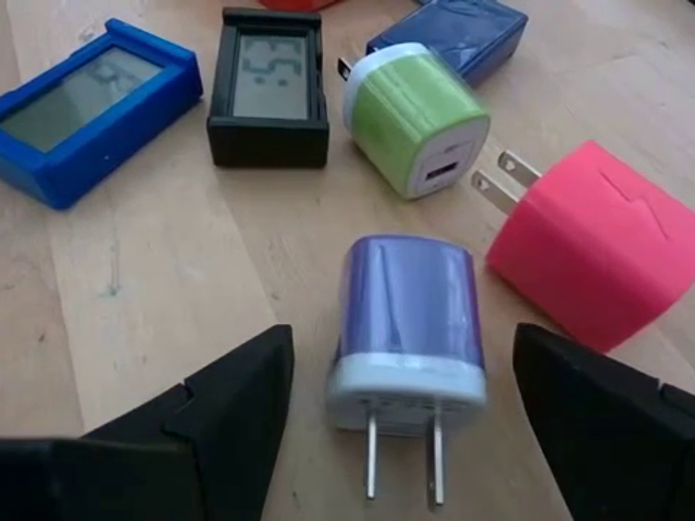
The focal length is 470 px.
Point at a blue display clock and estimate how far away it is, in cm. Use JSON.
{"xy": [74, 107], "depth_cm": 13.3}
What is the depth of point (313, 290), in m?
0.122
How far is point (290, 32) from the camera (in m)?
0.163
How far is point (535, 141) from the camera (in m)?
0.164
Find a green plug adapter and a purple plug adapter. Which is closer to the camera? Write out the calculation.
Green plug adapter: pixel (416, 119), depth ≈ 12.4 cm
Purple plug adapter: pixel (409, 333), depth ≈ 8.7 cm
Comparison: 8.7 < 12.4
Closer to the camera: purple plug adapter
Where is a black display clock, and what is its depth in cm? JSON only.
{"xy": [270, 84], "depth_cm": 14.6}
